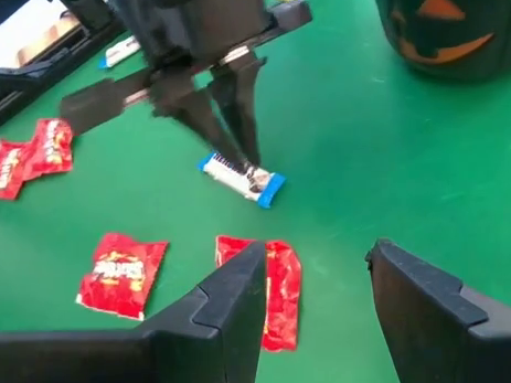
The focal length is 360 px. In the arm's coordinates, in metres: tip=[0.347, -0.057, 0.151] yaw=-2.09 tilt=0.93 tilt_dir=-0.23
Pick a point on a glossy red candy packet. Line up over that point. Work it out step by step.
Glossy red candy packet: at (114, 290)
Going straight down, the gripper lands at: (388, 330)
Gap right in the image ~ -0.233 m
Gap up in the image ~ 0.042 m
Image right, in the arm's axes = (cos(yaw), sin(yaw)) = (cos(-2.09), sin(-2.09)) = (-0.496, -0.868)
Image up, in the arm's axes = (-sin(yaw), cos(yaw)) = (0.868, -0.496)
Move = gap right * image right + gap up * image up = -0.233 * (-0.496, -0.868) + 0.042 * (0.868, -0.496) = (0.152, 0.181) m
Goal = tip + move = (0.347, -0.057) + (0.152, 0.181) = (0.499, 0.124) m
Length of the move = sqrt(0.152**2 + 0.181**2) = 0.236 m
Already lined up (within 0.02 m)? 0.236 >= 0.02, so no
